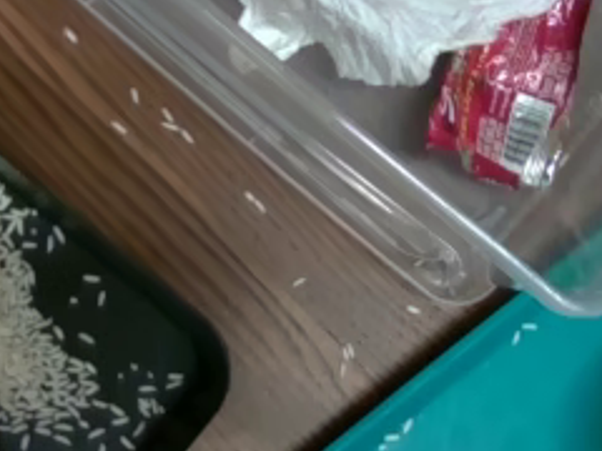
Tell me if the red wrapper at (525, 48) is beyond 55 cm from the camera. Yes or no?
no

At what distance from the camera does the point at (66, 21) appear?
33.0 cm

distance from camera to the point at (209, 309)?
33.3 cm

From the camera's point of view, is the point at (171, 404) more than 45 cm away? Yes or no?
no

How much distance separates the camera from the point at (13, 171)?
31.2 cm

